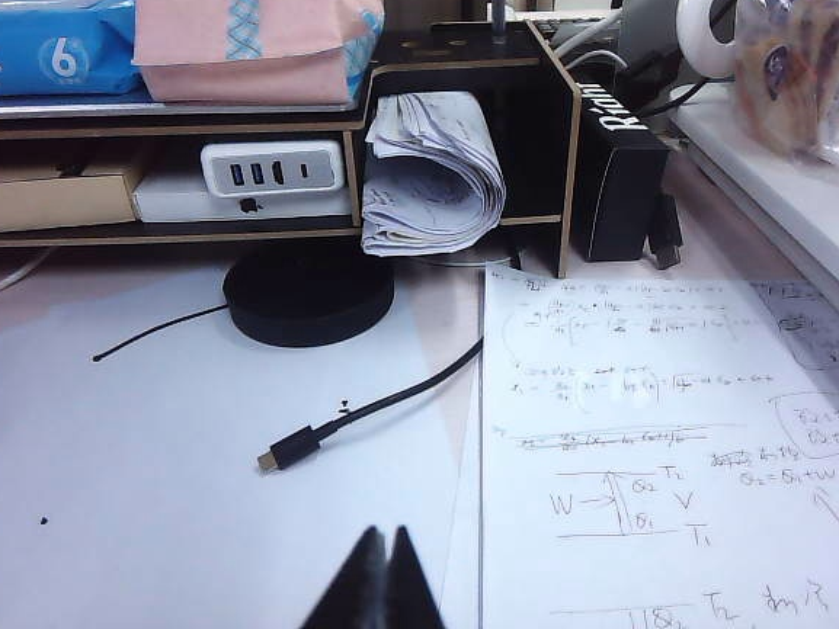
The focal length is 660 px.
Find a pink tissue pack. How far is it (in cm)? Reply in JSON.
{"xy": [252, 18], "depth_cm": 33.7}
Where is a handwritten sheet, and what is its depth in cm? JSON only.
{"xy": [695, 455], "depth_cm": 29.5}
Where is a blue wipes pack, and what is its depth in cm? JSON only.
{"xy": [55, 34], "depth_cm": 34.4}
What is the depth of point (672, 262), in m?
0.43
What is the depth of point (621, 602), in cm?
23.6
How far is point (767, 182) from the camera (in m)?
0.41
